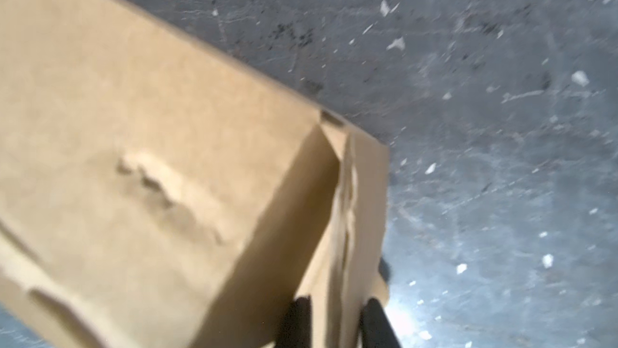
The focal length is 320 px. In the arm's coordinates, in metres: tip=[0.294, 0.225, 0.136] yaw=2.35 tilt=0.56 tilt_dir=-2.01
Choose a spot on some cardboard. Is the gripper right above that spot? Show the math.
Cardboard: at (37, 147)
Going straight down, the gripper lands at: (332, 313)
Error right in the picture ≈ -0.058 m
Error up in the picture ≈ 0.046 m
Picture right, in the arm's axes = (cos(yaw), sin(yaw)) = (cos(2.35), sin(2.35)) = (-0.703, 0.711)
Picture up, in the arm's axes = (-sin(yaw), cos(yaw)) = (-0.711, -0.703)
Move = error right · picture right + error up · picture up = -0.058 · (-0.703, 0.711) + 0.046 · (-0.711, -0.703) = (0.008, -0.074) m
Target = tip + move = (0.294, 0.225) + (0.008, -0.074) = (0.302, 0.151) m
Distance to move = √(0.008² + (-0.074)²) = 0.074 m
Lined up (within 0.02 m)? 0.074 ≥ 0.02, so no
